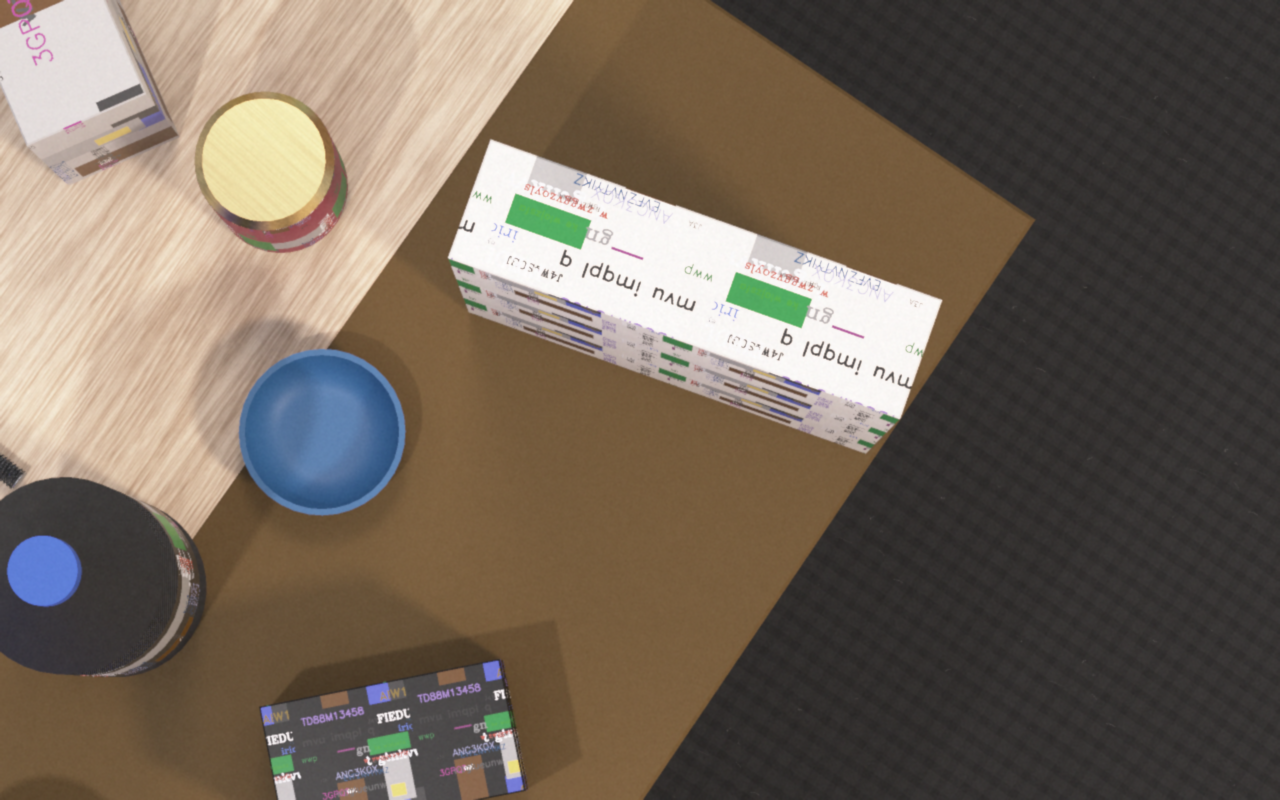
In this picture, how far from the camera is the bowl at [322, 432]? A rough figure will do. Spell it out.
two hundred thirty-eight centimetres

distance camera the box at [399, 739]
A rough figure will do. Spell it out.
two hundred thirty-one centimetres

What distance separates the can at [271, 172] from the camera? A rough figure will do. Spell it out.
two hundred twenty-seven centimetres

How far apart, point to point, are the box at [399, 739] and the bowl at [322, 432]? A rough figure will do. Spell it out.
seventeen centimetres

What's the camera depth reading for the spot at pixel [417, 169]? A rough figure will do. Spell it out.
two hundred forty centimetres

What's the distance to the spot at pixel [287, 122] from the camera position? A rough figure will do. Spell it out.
two hundred twenty-eight centimetres

